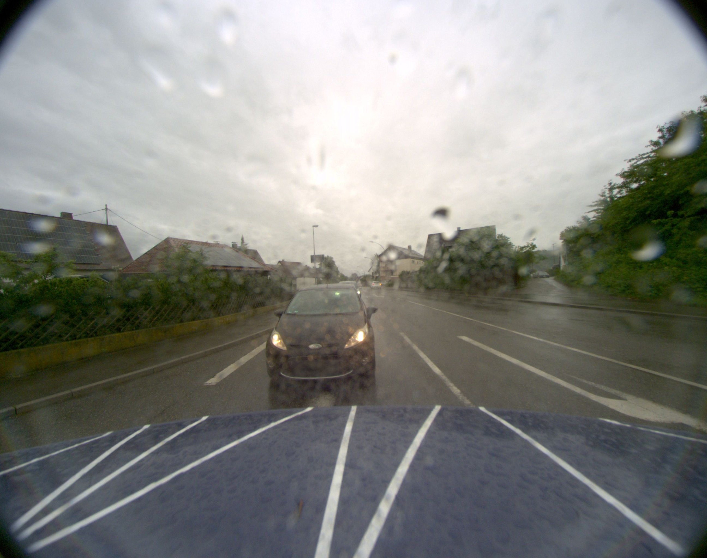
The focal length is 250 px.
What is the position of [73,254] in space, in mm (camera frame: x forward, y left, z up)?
(20987, 23805, 2262)

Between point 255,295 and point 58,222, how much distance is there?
24430mm

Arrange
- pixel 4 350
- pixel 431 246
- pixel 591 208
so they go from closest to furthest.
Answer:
1. pixel 4 350
2. pixel 591 208
3. pixel 431 246

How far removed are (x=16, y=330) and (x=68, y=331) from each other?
691mm

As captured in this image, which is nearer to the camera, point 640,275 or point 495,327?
point 495,327

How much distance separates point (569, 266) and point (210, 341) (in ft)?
96.8

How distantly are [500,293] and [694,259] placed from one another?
362 inches

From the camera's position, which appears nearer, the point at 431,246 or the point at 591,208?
the point at 591,208

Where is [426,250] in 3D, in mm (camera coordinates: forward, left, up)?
(40300, -11605, 5038)

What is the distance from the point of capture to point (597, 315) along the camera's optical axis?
9.36 m

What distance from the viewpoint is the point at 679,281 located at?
32.7 ft

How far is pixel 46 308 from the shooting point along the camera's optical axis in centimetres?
491

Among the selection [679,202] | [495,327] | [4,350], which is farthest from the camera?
[679,202]

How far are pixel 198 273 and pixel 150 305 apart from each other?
585cm

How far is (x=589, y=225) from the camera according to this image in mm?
21256

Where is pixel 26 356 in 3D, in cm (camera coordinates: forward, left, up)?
(463, 612, -140)

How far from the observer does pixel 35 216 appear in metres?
20.9

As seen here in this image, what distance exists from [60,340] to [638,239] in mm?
25997

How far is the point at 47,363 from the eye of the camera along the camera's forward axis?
4.82 meters

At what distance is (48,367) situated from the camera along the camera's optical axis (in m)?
4.82

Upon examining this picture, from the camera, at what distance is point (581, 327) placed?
7489mm

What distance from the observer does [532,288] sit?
778 inches
